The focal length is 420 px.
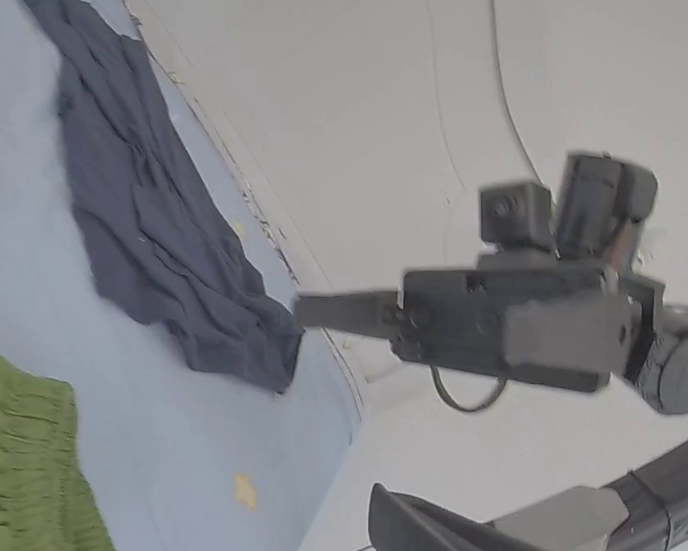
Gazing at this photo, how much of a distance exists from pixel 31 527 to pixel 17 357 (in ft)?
0.398

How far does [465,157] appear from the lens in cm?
74.8

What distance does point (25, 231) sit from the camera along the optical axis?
26.4 cm

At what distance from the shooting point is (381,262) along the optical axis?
31.12 inches

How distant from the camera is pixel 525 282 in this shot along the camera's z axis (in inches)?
7.37

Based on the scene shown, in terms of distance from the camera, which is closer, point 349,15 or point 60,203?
point 60,203

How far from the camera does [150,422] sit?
0.294 meters

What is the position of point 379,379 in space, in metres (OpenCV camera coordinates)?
(0.070, 0.186, 0.792)

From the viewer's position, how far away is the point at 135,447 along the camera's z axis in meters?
0.268

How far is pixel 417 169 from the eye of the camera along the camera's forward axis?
0.766 meters

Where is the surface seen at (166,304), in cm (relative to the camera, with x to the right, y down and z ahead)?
(-15.6, 2.6, 35.7)

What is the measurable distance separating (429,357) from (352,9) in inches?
29.96

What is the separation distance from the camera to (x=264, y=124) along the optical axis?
813 millimetres

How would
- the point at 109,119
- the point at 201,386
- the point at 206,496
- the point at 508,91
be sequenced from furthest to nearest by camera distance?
1. the point at 508,91
2. the point at 109,119
3. the point at 201,386
4. the point at 206,496

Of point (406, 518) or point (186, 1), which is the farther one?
point (186, 1)

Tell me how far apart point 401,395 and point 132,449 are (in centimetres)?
57.6

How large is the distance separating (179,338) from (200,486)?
135 mm

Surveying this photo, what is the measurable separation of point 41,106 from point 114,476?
0.388 metres

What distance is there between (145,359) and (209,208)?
0.317 metres

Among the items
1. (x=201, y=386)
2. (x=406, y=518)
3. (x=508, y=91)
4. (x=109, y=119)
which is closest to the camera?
(x=406, y=518)

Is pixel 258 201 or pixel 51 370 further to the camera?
pixel 258 201

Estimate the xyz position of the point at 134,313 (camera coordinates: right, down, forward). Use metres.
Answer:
(-0.177, 0.033, 0.333)

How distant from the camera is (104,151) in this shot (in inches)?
16.21
